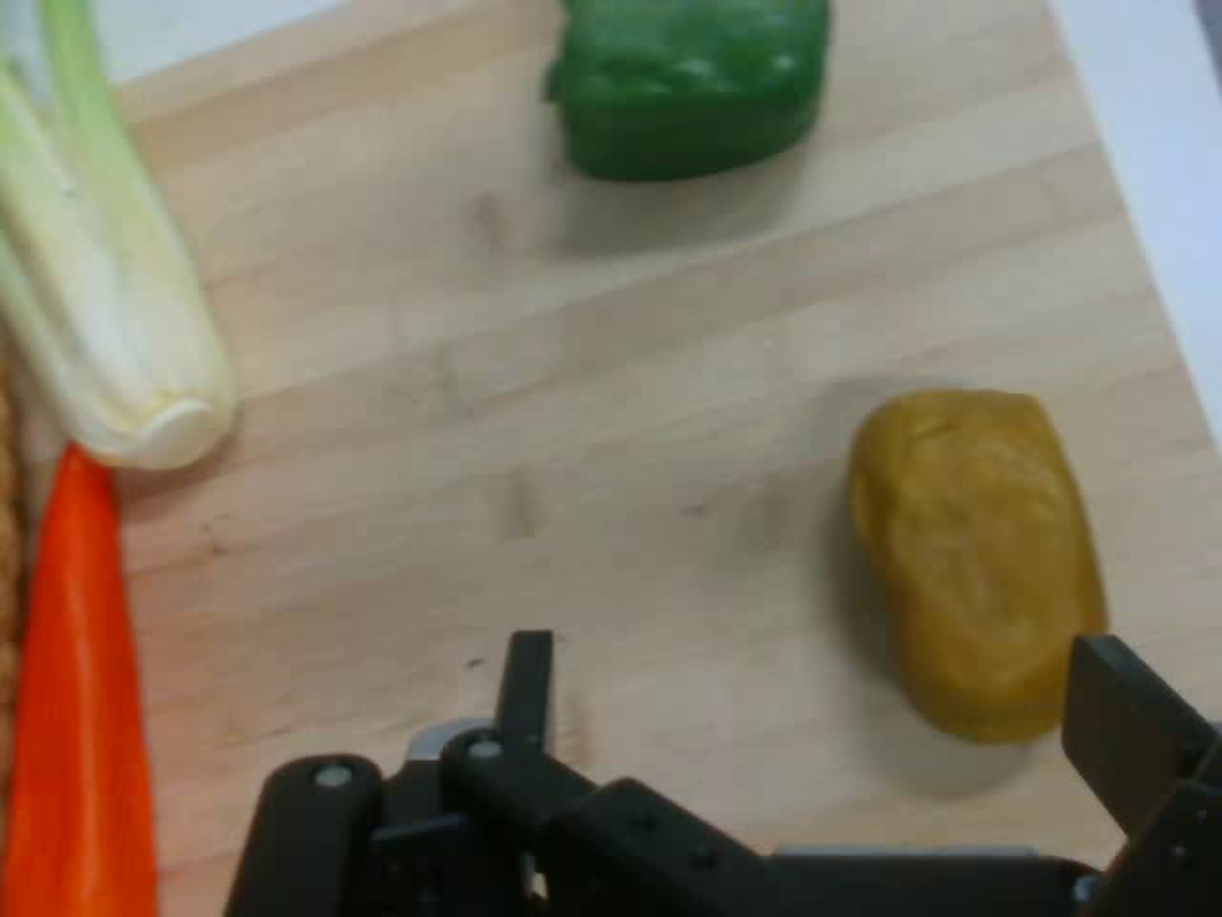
Which is at less depth: the board or the potato?
=> potato
Before the grasp: does the potato fit within a 0.12 m grip aperture? True or false?
=> true
What's your best estimate of how long the potato is in m?
=> 0.095
distance the board at x=535, y=442 and the pepper at x=694, y=81
Use m.
=> 0.121
So how far away from us is the pepper in this picture in m?
=> 0.329
